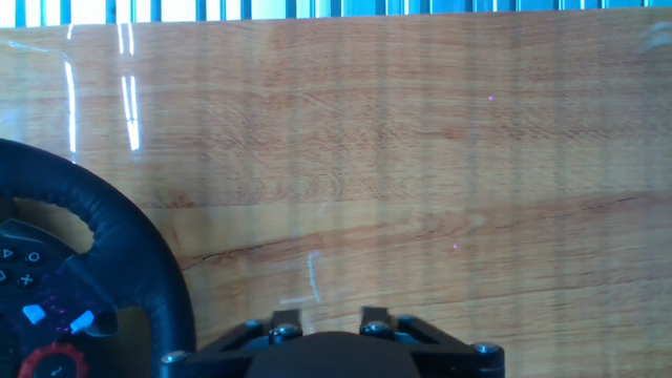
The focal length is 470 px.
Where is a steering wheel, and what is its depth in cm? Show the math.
Location: (127, 268)
Endpoints: (67, 283), (130, 201)
Size in the image = √((130 − 67)² + (283 − 201)²) = 103 px
Actual size ≈ 6.7 cm
Distance from the camera = focal length × actual size / size in the image = 470 × 6.7 / 103 = 30.6 cm
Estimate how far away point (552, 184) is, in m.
0.42
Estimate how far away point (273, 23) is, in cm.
42.3
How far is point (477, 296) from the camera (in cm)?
42.4
